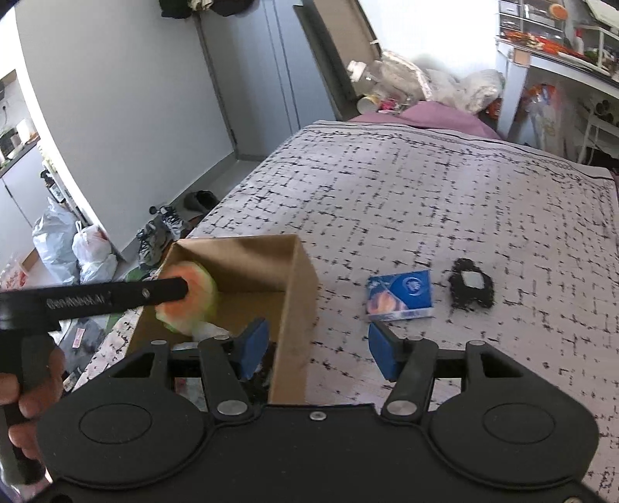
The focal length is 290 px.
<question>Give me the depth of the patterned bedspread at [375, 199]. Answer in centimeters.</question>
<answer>Roughly 45.2 centimeters</answer>
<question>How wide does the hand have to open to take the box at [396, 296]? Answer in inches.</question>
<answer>Roughly 2.7 inches</answer>
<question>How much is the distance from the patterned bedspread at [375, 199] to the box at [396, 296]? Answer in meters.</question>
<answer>Roughly 0.206 meters</answer>
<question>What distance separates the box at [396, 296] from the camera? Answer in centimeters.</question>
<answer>Roughly 29.4 centimeters</answer>
